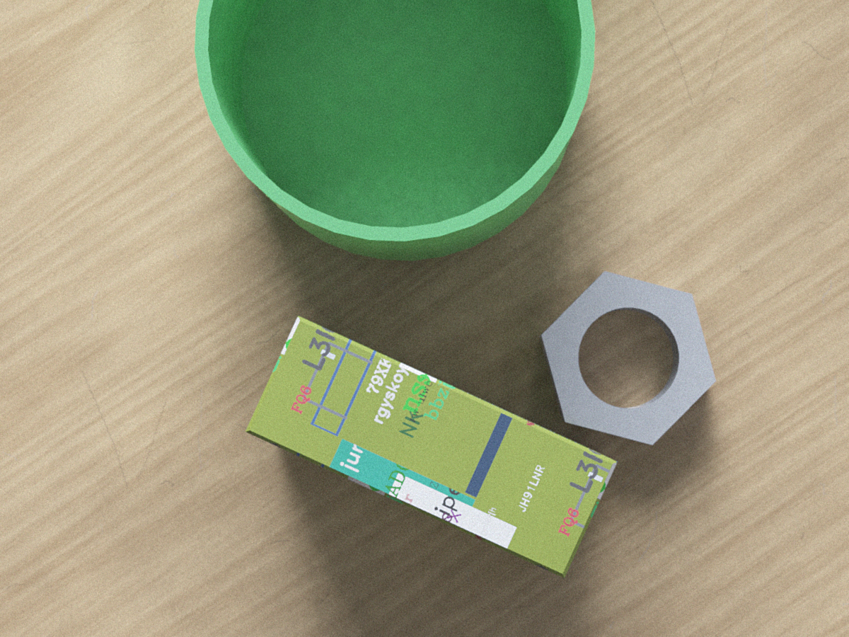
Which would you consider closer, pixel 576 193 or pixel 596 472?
pixel 596 472

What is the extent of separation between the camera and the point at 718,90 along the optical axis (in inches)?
27.55

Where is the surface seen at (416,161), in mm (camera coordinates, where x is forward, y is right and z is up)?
(696, -2, 40)

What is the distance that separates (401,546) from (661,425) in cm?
7.4

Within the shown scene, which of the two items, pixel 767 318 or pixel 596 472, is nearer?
pixel 596 472

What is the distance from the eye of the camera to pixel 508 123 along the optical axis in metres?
0.696

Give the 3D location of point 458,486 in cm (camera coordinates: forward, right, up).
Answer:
(61.3, 0.7, -3.7)

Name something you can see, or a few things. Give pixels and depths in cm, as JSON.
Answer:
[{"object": "box", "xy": [431, 446], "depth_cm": 61.3}]

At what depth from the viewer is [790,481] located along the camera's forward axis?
2.286ft

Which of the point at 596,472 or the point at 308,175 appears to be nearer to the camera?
the point at 596,472

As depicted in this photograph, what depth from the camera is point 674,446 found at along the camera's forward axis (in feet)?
2.289

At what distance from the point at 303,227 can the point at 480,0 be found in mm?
73

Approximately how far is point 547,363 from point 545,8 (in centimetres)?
9.0

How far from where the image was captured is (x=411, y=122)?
69.7cm

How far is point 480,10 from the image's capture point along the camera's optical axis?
2.287 ft

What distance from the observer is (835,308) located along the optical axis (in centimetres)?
69.8

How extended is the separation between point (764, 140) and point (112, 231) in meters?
0.168

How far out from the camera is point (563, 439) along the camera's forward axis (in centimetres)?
61.3
